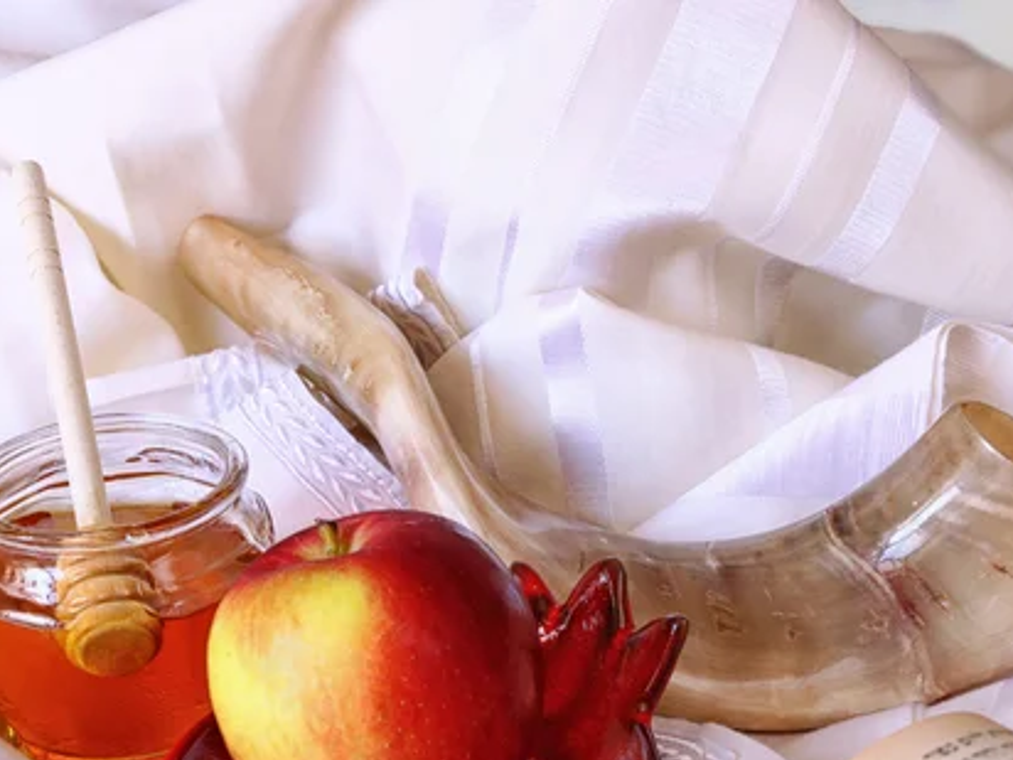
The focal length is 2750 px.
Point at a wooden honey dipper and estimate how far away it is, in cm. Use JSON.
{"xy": [87, 579], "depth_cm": 63.3}
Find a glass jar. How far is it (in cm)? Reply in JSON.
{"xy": [45, 542], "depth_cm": 64.4}
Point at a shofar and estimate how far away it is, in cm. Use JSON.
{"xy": [770, 593], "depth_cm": 70.2}
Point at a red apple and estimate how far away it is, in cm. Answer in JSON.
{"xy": [377, 682], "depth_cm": 58.9}
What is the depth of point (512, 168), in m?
0.814
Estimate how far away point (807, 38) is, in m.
0.776
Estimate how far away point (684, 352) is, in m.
0.788
